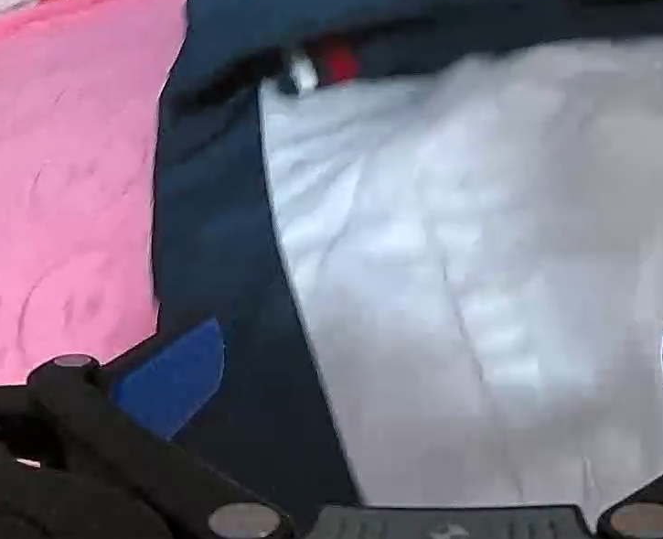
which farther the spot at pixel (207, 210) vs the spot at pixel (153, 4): spot at pixel (153, 4)
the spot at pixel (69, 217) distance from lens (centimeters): 28.2
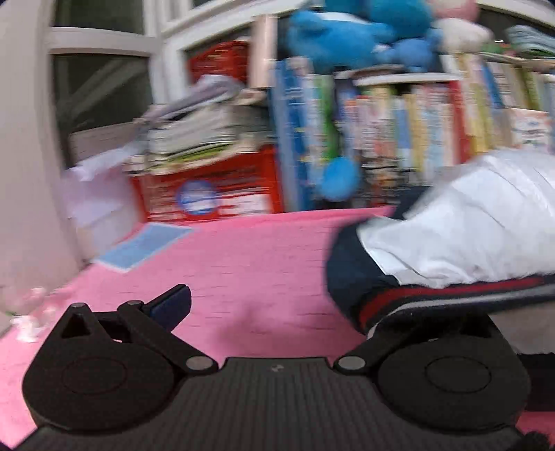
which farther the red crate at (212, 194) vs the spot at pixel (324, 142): red crate at (212, 194)
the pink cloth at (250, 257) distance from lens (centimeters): 35.4
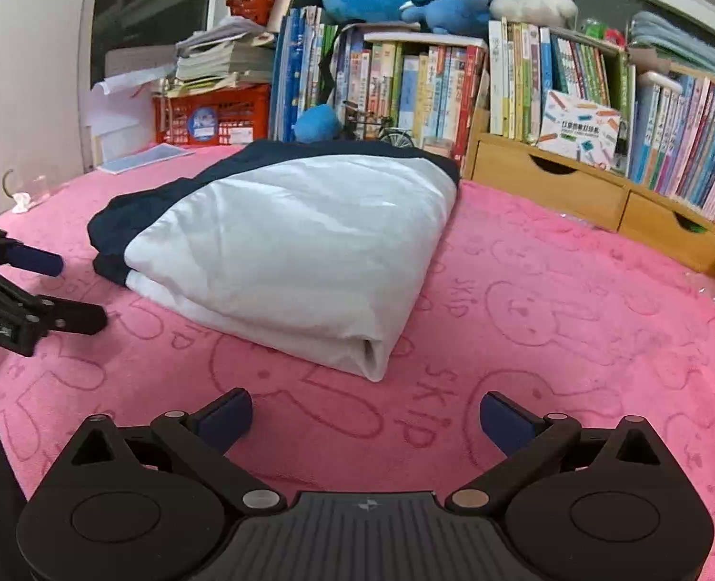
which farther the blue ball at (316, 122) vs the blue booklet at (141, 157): blue booklet
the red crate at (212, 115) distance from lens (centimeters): 63.4
